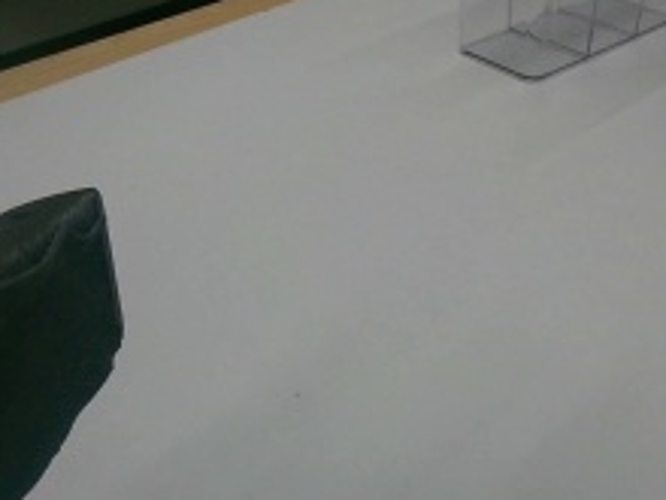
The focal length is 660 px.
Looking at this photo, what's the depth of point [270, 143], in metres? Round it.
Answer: It's roughly 0.31 m from the lens.
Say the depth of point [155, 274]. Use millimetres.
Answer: Looks like 246 mm.
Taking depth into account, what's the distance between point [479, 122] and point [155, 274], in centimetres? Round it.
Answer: About 16 cm, straight-line.
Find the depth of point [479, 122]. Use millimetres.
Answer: That's 309 mm.
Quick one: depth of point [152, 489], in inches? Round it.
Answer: Roughly 7 in from the viewpoint.
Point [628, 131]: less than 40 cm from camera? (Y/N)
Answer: Y.
